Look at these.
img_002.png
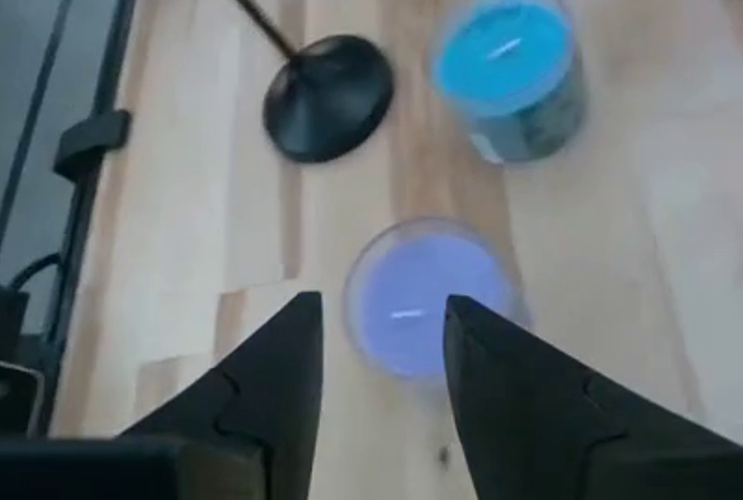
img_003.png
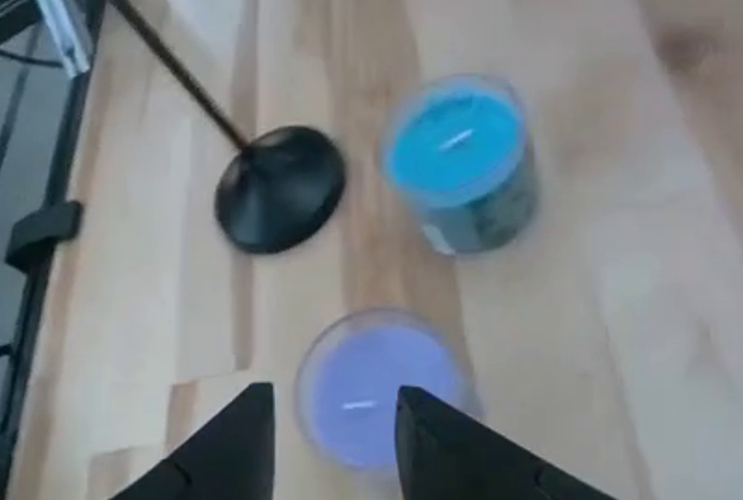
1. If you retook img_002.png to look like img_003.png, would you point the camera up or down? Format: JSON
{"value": "up"}
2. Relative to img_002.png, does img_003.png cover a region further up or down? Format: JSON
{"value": "up"}
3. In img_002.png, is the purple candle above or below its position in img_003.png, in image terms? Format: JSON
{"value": "above"}
